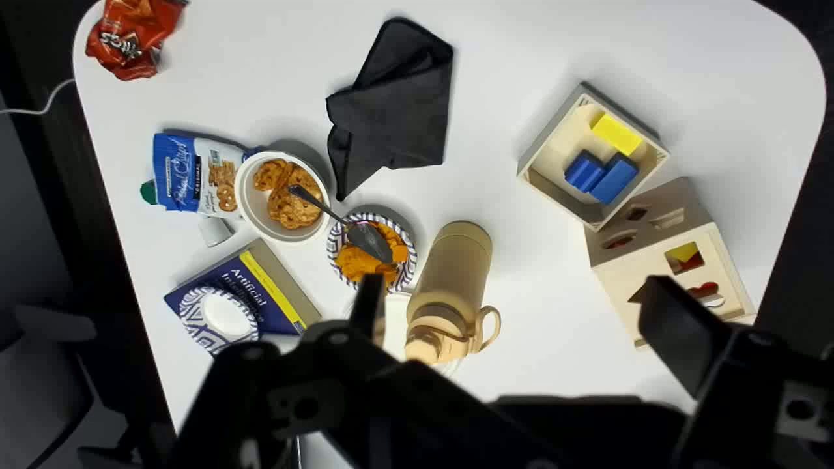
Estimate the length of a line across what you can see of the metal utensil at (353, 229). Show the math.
Physical span: about 18.8 cm
Edge pixels: (288, 187), (391, 253)
Span in pixels = sqrt((391 - 288)^2 + (253 - 187)^2) = 122 px
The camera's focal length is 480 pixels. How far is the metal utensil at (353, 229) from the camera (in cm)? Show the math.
Distance = focal length * physical span / span in pixels = 480 * 18.8 / 122 = 74.0 cm
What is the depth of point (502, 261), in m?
0.758
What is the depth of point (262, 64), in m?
0.692
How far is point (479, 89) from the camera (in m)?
0.646
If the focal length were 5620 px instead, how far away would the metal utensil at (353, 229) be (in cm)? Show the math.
Distance = focal length * physical span / span in pixels = 5620 * 18.8 / 122 = 866.0 cm
